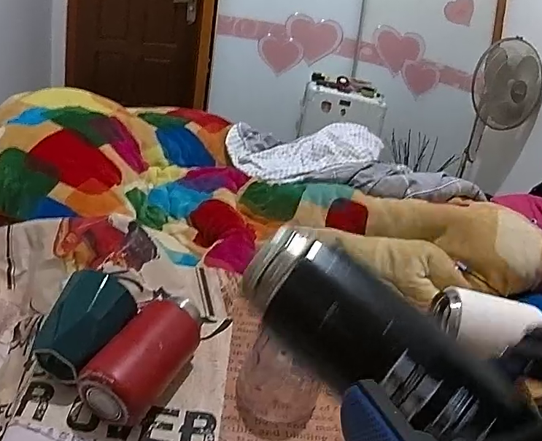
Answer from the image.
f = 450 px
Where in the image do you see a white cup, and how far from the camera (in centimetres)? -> (489, 320), 41.7cm
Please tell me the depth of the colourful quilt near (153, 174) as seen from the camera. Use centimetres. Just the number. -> 97.3
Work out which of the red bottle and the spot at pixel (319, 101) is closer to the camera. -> red bottle
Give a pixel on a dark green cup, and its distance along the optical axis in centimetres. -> (84, 323), 33.6cm
